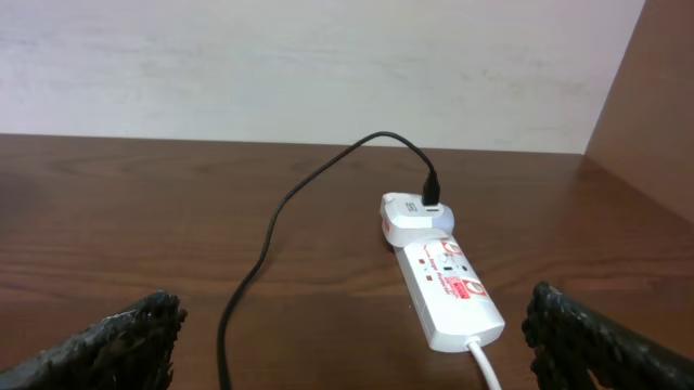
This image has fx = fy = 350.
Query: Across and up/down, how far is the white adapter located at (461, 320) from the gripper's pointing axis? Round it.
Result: Right 4 in; down 5 in
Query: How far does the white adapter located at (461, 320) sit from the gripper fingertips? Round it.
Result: Approximately 8 in
